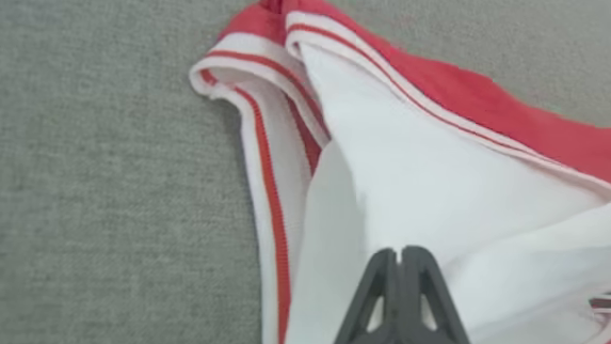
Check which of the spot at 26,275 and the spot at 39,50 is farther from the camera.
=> spot at 39,50
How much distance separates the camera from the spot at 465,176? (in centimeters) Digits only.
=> 18.5
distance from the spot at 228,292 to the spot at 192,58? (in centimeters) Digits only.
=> 7.7
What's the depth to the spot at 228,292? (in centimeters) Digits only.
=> 14.5
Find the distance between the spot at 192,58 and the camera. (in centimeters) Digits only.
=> 17.7
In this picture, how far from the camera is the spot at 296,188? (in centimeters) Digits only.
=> 16.6
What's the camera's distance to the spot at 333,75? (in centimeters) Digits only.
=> 17.2
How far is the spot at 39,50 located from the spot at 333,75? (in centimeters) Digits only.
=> 8.2
